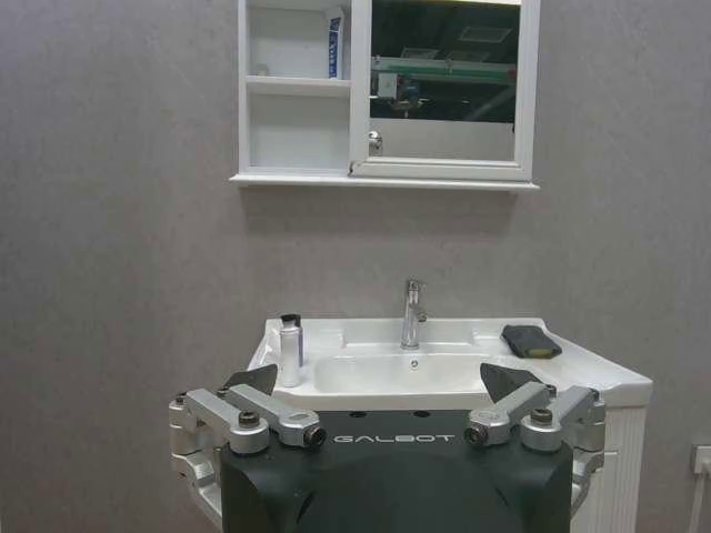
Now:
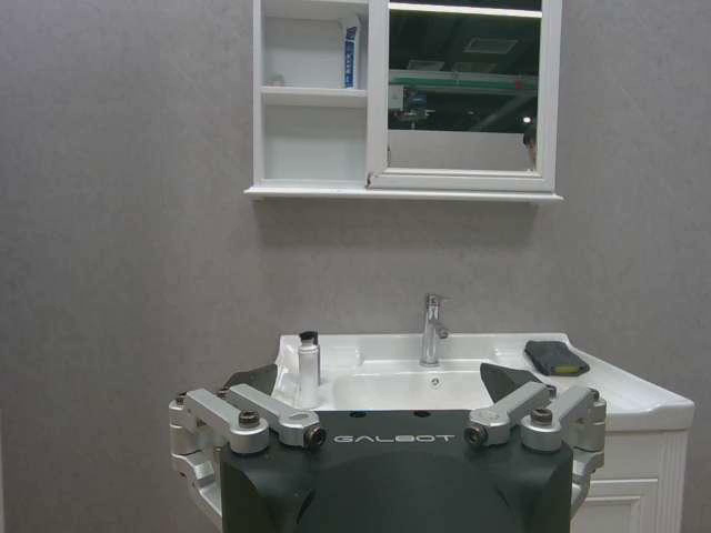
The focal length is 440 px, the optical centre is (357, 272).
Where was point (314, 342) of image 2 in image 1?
[296, 324]
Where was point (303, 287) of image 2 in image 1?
[288, 272]
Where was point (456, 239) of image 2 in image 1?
[437, 226]
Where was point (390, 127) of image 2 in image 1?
[374, 116]
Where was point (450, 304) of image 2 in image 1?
[430, 289]
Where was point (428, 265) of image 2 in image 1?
[409, 252]
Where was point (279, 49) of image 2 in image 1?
[264, 38]
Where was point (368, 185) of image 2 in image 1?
[350, 174]
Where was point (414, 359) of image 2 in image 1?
[395, 342]
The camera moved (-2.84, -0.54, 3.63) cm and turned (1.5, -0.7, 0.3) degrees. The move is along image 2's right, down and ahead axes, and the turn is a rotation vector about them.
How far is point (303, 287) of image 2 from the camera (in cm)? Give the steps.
In image 1: (288, 272)
Lens distortion: small
With the camera's turn undone = (288, 272) rotated by (-1.5, 0.7, -0.3) degrees = (294, 284)
Parallax in x = 294 - 303 = -9 px, too small to triangulate
Depth by eye: about 112.5 cm
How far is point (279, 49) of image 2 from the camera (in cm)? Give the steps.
In image 1: (264, 38)
Lens distortion: small
With the camera's turn undone = (264, 38) rotated by (-1.5, 0.7, -0.3) degrees = (270, 54)
Parallax in x = 270 - 279 = -9 px, too small to triangulate
Depth by eye: about 106.0 cm
